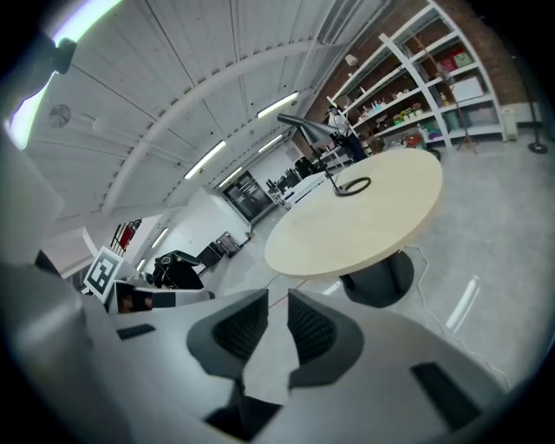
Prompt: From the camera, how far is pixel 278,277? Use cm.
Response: 175.5 centimeters.

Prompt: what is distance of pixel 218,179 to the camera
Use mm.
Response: 4812 millimeters.

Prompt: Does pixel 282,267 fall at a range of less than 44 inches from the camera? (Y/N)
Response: Y.

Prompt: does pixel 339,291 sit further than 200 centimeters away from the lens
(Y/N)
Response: N.

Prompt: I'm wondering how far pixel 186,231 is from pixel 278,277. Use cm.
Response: 457.9 centimeters.

